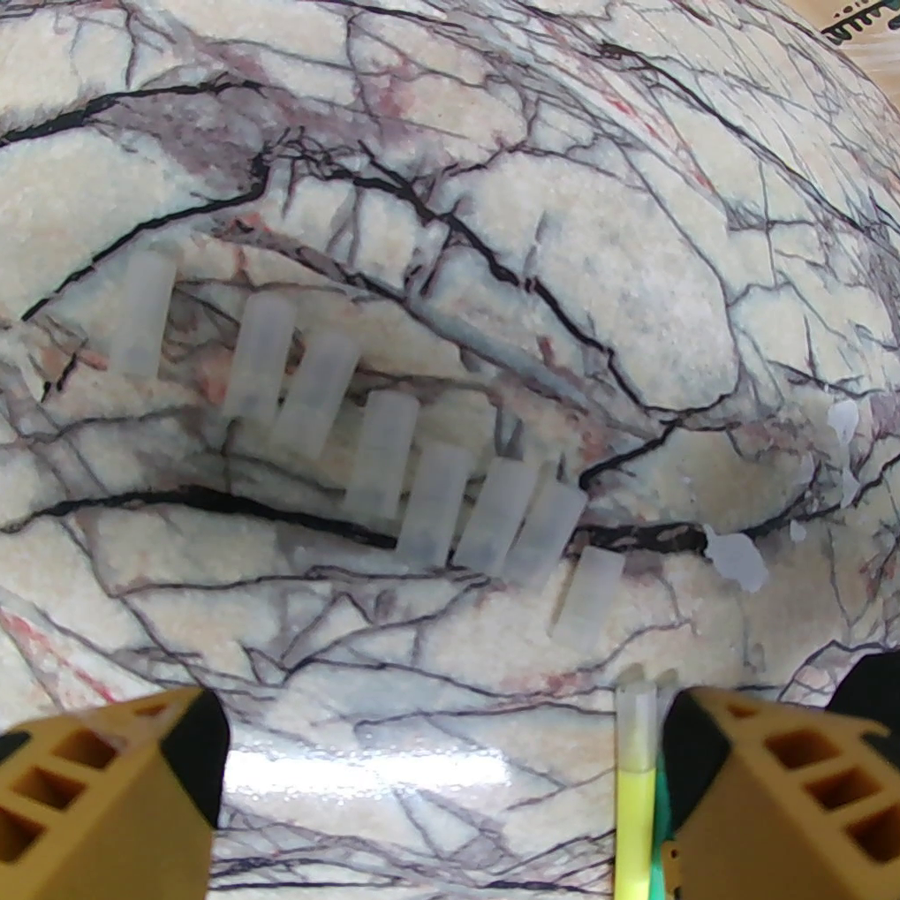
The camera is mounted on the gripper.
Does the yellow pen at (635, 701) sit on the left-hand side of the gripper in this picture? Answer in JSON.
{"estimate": false}
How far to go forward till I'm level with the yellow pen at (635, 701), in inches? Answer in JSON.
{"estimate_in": 2.4}
